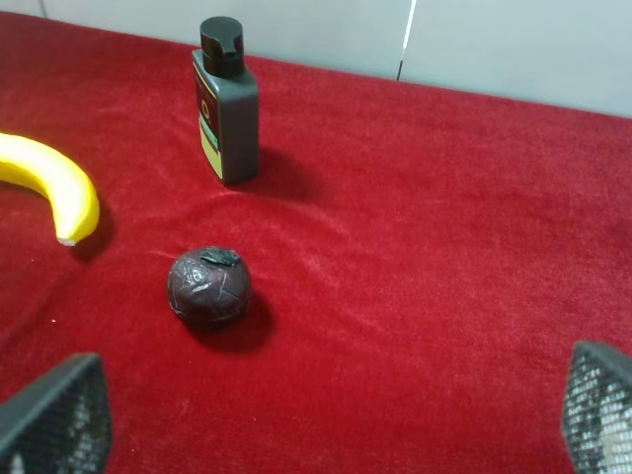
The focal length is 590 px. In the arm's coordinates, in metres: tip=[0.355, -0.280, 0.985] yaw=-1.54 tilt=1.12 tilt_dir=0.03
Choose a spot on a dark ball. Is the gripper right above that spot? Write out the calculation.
Dark ball: at (209, 285)
Spot straight below the gripper: below the picture
Offset right in the picture ≈ -0.071 m
Offset up in the picture ≈ 0.182 m
Picture right, in the arm's axes = (cos(yaw), sin(yaw)) = (cos(-1.54), sin(-1.54)) = (0.031, -1.000)
Picture up, in the arm's axes = (-sin(yaw), cos(yaw)) = (1.000, 0.031)
Move = offset right × picture right + offset up × picture up = -0.071 × (0.031, -1.000) + 0.182 × (1.000, 0.031) = (0.180, 0.077) m
New position = tip + move = (0.355, -0.280) + (0.180, 0.077) = (0.535, -0.203) m
Distance to move = √(0.180² + 0.077²) = 0.196 m
Lined up (within 0.02 m)? 0.196 ≥ 0.02, so no
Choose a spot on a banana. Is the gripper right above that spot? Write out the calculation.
Banana: at (32, 165)
Spot straight below the gripper: below the picture
Offset right in the picture ≈ -0.226 m
Offset up in the picture ≈ 0.308 m
Picture right, in the arm's axes = (cos(yaw), sin(yaw)) = (cos(-1.54), sin(-1.54)) = (0.031, -1.000)
Picture up, in the arm's axes = (-sin(yaw), cos(yaw)) = (1.000, 0.031)
Move = offset right × picture right + offset up × picture up = -0.226 × (0.031, -1.000) + 0.308 × (1.000, 0.031) = (0.301, 0.236) m
New position = tip + move = (0.355, -0.280) + (0.301, 0.236) = (0.656, -0.044) m
Distance to move = √(0.301² + 0.236²) = 0.382 m
Lined up (within 0.02 m)? 0.382 ≥ 0.02, so no
